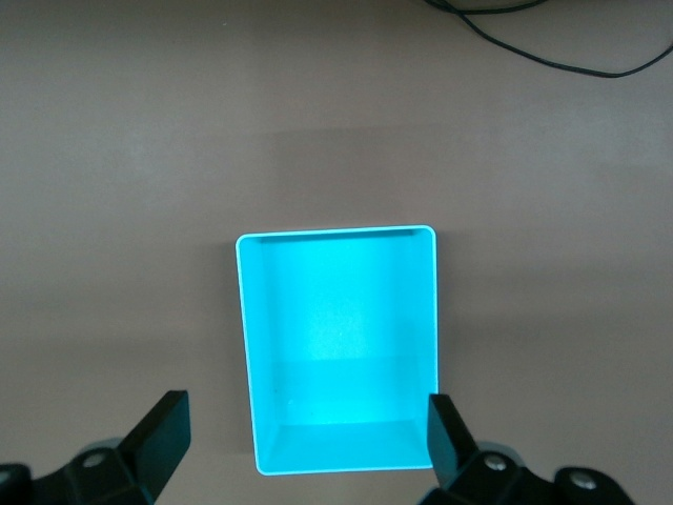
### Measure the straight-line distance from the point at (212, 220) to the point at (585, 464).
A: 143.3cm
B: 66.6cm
B

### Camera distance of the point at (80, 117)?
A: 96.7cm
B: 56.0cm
B

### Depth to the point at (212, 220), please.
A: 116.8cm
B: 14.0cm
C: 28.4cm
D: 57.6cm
D

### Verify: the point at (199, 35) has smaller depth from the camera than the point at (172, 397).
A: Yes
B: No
B

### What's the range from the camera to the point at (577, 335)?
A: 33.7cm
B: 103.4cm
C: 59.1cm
C

